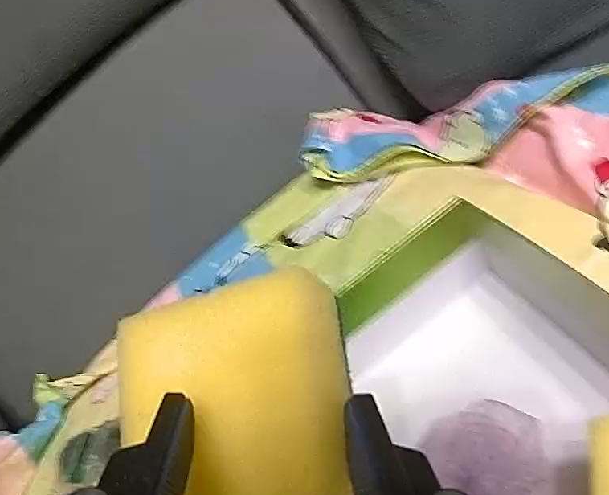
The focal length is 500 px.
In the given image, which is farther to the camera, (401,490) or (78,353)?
(78,353)

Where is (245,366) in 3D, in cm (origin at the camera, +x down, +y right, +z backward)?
(3.1, -1.5, -12.5)

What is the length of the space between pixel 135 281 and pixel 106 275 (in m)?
0.043

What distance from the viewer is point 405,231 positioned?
0.442 meters

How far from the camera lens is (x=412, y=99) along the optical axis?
0.685 metres

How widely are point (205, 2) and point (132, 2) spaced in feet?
0.325

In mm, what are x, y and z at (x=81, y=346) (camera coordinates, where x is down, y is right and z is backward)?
(146, -334, -677)

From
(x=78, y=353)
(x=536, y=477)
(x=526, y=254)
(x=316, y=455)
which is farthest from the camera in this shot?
(x=78, y=353)

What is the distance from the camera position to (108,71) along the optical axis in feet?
1.959

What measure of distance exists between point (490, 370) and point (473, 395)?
0.064 ft

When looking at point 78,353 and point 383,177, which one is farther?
point 78,353

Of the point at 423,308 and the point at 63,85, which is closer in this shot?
the point at 423,308

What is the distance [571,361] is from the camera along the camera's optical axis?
0.253 m

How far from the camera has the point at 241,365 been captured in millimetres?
125

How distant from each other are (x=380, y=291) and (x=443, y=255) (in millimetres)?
49

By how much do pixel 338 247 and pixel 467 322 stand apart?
7.67 inches

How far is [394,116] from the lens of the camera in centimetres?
68.6

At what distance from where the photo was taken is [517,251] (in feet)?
0.878

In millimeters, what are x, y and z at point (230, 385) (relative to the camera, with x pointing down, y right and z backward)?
(36, -19, -123)

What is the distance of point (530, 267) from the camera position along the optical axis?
260 millimetres

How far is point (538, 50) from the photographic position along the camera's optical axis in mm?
502

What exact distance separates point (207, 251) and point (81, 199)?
0.192 m

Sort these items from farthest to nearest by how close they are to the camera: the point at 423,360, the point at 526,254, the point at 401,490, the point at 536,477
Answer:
the point at 423,360
the point at 526,254
the point at 536,477
the point at 401,490
